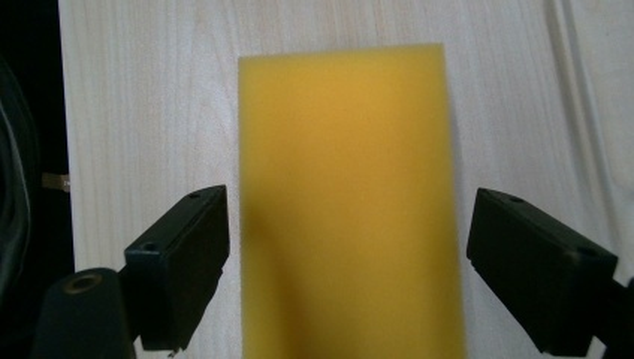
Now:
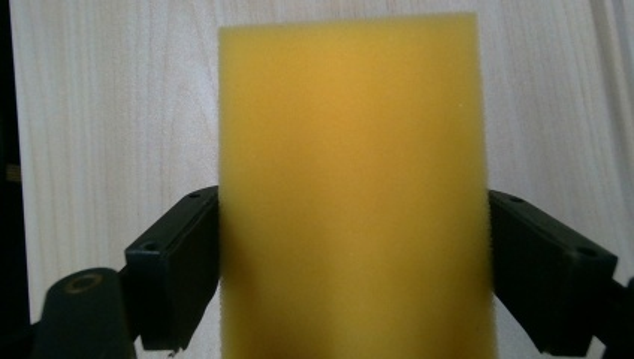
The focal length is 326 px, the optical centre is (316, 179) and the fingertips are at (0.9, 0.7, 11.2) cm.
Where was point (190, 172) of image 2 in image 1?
[211, 176]
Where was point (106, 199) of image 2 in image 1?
[140, 199]
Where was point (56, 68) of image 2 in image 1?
[98, 89]
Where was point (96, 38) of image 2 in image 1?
[132, 63]
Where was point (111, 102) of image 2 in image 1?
[144, 116]
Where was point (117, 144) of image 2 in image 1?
[149, 151]
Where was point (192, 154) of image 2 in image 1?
[212, 160]
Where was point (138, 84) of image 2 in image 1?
[167, 101]
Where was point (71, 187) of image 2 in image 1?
[110, 189]
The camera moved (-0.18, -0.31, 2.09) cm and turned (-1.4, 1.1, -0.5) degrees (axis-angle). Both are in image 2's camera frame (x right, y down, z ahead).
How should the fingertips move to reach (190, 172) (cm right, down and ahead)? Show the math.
In image 1: (211, 176)
Lens distortion: small
Corrected for the turn = (211, 176) rotated by (1.4, -1.1, 0.5) degrees = (204, 167)
Shift in x = 204 − 190 = 14 px
Pixels from centre = 204 − 316 = -112 px
Depth = (focal length × move right − pixels from centre × move ahead) ÷ shift = (326 × (-0.18) − (-112) × 2.09) ÷ 14 = (-58.68 − (-234.08)) ÷ 14 = 175.4 ÷ 14 = 12.5 cm
Right of the camera = (x − centre x) × depth ÷ focal length = (190 − 316) × 12.5 ÷ 326 = -4.8 cm
Down from the camera = (y − centre y) × depth ÷ focal length = (172 − 179) × 12.5 ÷ 326 = -0.3 cm
From the fingertips = (right, down, depth) − fingertips = (-4.8, -0.3, 12.5) − (0.9, 0.7, 11.2) = (-5.7, -1.0, 1.3) cm
If I closed now, would that point be between the fingertips? no
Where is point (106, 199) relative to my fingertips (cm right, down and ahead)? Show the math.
In image 1: (140, 199)
Lens distortion: small
Corrected for the turn = (140, 199) rotated by (1.4, -1.1, 0.5) degrees = (132, 190)
Shift in x = 132 − 106 = 26 px
Pixels from centre = 132 − 316 = -184 px
Depth = (focal length × move right − pixels from centre × move ahead) ÷ shift = (326 × (-0.18) − (-184) × 2.09) ÷ 26 = (-58.68 − (-384.56)) ÷ 26 = 325.88 ÷ 26 = 12.5 cm
Right of the camera = (x − centre x) × depth ÷ focal length = (106 − 316) × 12.5 ÷ 326 = -8.1 cm
Down from the camera = (y − centre y) × depth ÷ focal length = (199 − 179) × 12.5 ÷ 326 = 0.8 cm
From the fingertips = (right, down, depth) − fingertips = (-8.1, 0.8, 12.5) − (0.9, 0.7, 11.2) = (-9.0, 0.1, 1.3) cm
If I closed now, would that point be between the fingertips? no
